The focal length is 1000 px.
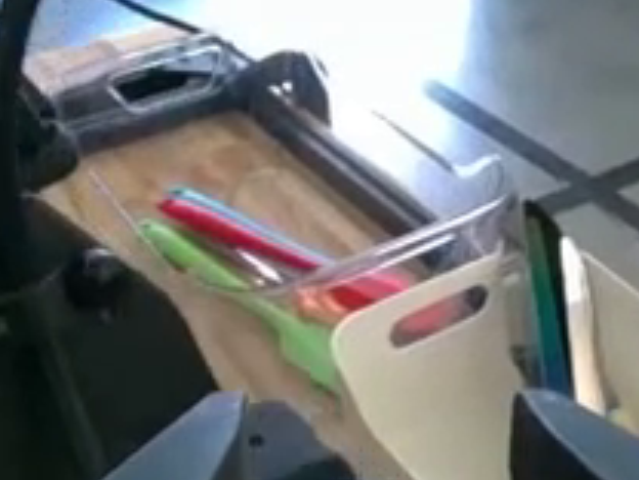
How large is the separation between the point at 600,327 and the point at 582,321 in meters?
0.010

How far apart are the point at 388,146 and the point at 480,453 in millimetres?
300

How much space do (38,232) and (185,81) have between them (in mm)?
609

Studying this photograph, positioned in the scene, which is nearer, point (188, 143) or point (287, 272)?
point (287, 272)

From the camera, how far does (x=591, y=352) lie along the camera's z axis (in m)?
0.446

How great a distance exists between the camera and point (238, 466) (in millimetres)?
90

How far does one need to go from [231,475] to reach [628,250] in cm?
205.6

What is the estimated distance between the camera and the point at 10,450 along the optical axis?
17.7 centimetres

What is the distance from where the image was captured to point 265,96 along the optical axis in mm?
750

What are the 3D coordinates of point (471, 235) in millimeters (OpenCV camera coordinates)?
(73, -2, 483)

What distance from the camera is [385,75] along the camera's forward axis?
8.859 ft

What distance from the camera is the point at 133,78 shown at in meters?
0.788

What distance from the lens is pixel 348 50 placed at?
2.829m

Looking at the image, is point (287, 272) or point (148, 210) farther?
point (148, 210)

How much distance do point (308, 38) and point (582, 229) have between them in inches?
44.44

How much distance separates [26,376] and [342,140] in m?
0.532

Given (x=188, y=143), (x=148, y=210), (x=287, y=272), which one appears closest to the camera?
(x=287, y=272)

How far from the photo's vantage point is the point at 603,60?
2.722 meters

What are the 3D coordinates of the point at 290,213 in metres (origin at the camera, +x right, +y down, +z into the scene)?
(-0.019, -0.017, 0.655)

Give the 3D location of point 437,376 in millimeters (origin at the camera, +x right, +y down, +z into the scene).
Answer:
(56, 65, 473)

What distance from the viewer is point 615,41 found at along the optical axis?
9.197 feet

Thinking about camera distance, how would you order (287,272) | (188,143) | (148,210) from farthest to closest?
(188,143) > (148,210) > (287,272)
